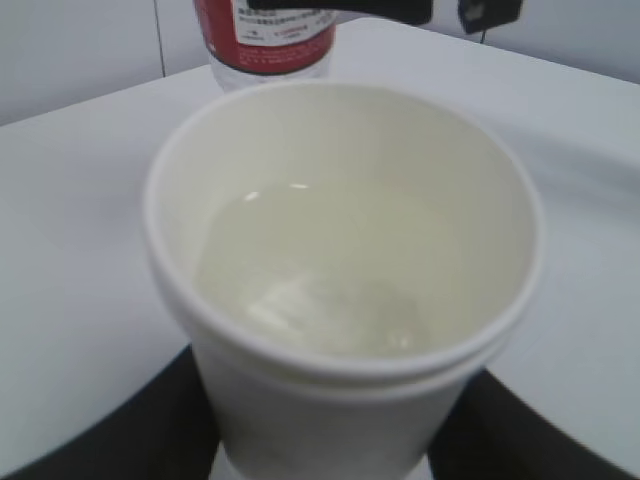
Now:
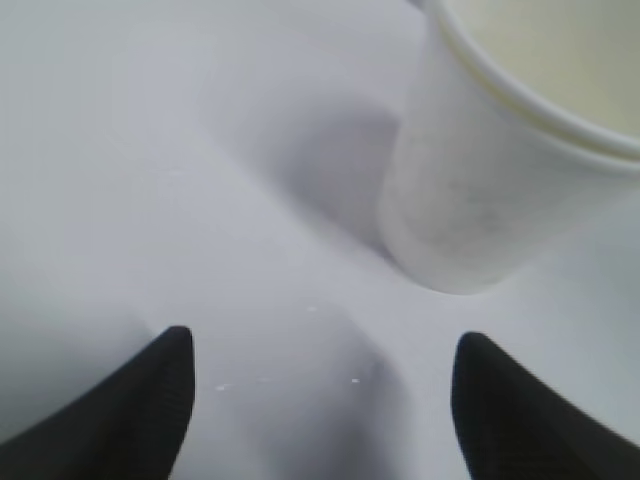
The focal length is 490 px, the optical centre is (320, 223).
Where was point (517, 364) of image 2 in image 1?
on the gripper
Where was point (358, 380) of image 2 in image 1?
out of view
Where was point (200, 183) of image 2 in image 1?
out of view
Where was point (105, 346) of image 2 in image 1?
out of view
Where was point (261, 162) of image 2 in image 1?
out of view
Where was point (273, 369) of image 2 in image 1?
out of view
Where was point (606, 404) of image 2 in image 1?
out of view
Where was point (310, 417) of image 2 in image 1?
out of view
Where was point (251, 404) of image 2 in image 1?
out of view
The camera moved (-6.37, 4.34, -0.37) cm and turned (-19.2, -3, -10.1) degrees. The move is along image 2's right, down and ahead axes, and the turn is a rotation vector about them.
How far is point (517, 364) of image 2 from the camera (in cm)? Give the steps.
In image 1: it moves with the camera, so can't triangulate
Estimated depth ≈ 10.1 cm
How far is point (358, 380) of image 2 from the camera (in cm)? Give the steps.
In image 1: out of view, so can't triangulate
Estimated depth ≈ 13.9 cm
